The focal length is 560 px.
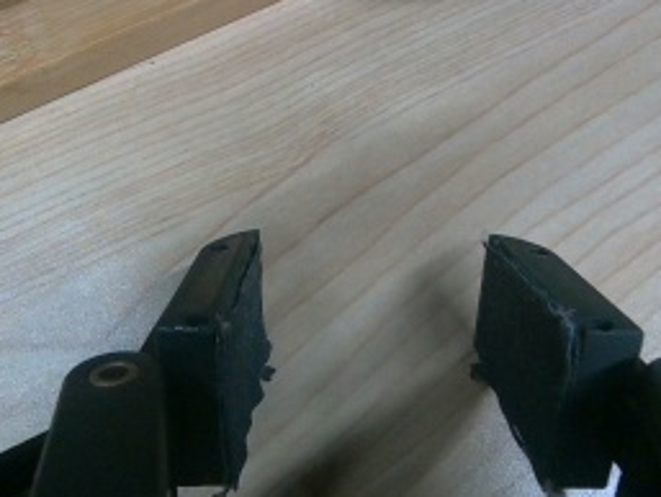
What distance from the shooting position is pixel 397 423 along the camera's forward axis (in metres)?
0.103

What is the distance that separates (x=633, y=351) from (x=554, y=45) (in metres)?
0.099

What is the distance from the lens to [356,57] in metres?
0.138

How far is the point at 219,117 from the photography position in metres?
0.129

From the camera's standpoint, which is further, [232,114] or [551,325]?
[232,114]

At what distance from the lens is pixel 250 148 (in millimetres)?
126

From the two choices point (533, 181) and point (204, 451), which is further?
point (533, 181)

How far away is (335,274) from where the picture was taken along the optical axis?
0.115m

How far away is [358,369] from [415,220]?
3.5cm

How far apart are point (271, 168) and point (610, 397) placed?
0.268 ft

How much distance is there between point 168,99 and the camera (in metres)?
0.131

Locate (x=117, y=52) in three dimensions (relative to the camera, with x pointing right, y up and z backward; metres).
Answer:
(-0.049, 0.045, -0.129)

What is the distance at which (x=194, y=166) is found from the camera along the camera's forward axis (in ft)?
0.407

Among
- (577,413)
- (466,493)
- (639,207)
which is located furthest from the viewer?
(639,207)

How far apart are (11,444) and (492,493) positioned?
0.287 ft

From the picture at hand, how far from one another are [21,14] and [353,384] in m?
0.111

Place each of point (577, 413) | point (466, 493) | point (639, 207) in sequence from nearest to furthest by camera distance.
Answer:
point (577, 413) → point (466, 493) → point (639, 207)

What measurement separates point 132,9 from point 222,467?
0.344 ft

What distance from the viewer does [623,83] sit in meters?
0.137

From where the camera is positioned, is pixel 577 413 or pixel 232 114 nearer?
pixel 577 413

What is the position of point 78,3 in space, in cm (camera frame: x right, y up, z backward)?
(-5.8, 5.6, -12.8)

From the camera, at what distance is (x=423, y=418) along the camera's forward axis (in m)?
0.104

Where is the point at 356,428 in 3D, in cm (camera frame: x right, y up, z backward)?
(0.5, -3.3, -10.2)
